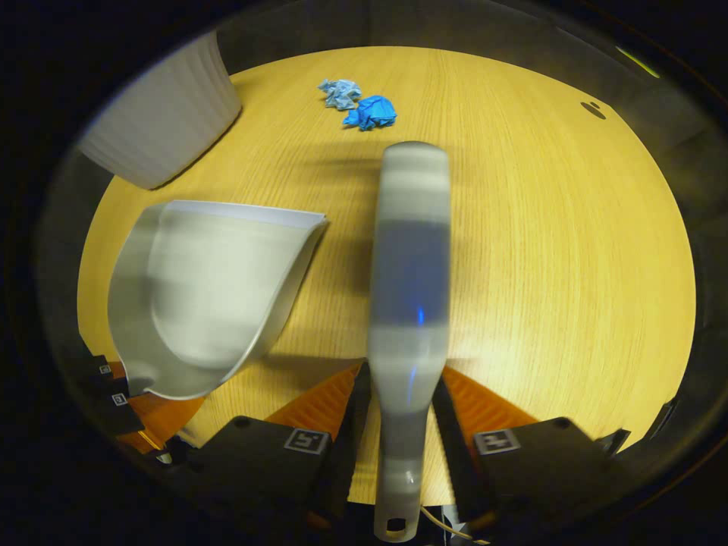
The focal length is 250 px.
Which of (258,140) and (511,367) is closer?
(511,367)

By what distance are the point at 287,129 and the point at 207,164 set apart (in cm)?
10.2

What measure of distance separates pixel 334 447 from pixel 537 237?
200 millimetres

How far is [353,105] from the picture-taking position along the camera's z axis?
19.5 cm

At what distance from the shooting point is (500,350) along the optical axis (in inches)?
5.58

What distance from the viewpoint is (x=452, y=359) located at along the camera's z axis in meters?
0.146

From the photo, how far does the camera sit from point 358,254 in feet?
0.548

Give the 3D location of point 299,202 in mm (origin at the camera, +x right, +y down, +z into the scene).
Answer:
(-53, -63, 181)

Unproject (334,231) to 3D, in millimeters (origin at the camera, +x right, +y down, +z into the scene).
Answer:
(-22, -34, 172)

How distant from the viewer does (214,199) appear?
0.193 meters

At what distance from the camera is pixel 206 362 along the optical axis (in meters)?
0.164

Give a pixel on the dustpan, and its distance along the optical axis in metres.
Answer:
(203, 296), 0.176 metres

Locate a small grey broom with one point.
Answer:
[410, 249]

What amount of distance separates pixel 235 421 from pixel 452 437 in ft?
0.282

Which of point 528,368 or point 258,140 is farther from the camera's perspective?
point 258,140

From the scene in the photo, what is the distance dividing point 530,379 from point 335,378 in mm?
142

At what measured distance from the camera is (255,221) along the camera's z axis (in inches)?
7.18

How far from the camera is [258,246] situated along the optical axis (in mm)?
178
